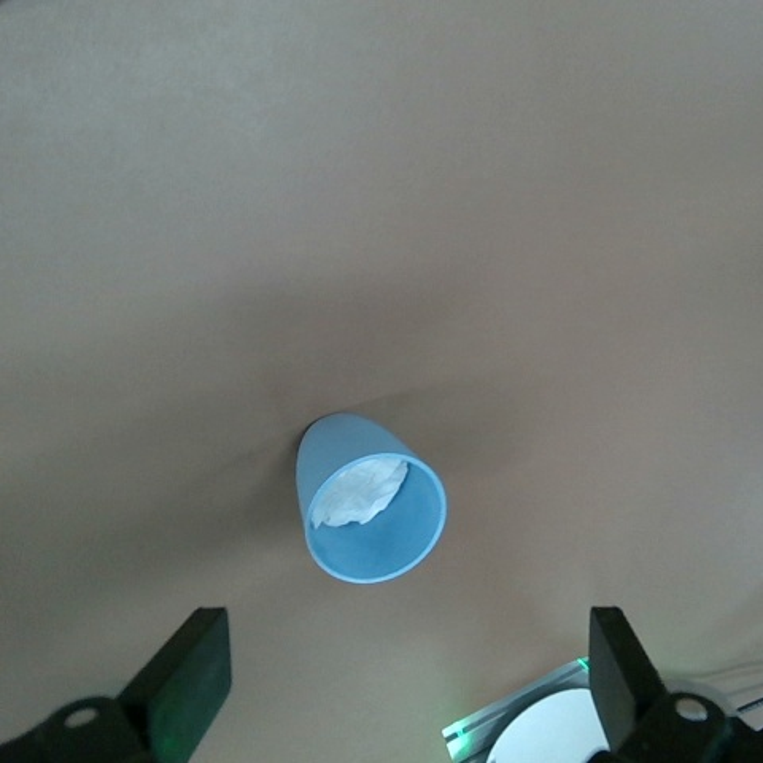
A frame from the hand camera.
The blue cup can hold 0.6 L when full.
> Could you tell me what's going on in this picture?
A blue cup with a crumpled white piece of material inside stands on a plain brownish-grey surface, with two dark gripper fingers at the bottom edge and part of a white round object in a metallic frame near the lower right.
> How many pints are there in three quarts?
Six pints
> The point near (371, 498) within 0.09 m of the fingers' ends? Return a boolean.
False
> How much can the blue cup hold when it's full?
0.6 L
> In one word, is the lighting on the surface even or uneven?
Uneven
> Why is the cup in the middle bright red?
The cup is actually blue, not red.
